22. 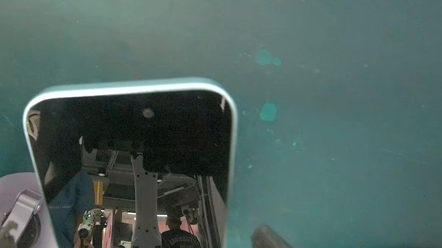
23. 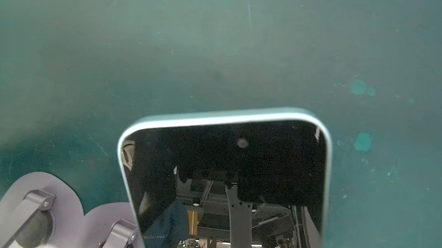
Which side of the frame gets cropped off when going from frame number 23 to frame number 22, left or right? left
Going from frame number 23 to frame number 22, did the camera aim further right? yes
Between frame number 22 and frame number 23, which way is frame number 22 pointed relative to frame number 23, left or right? right
